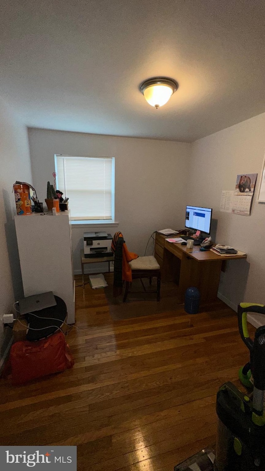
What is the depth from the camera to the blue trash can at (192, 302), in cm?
243.6
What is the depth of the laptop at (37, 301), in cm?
183.7
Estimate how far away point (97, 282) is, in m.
3.135
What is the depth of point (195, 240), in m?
2.840
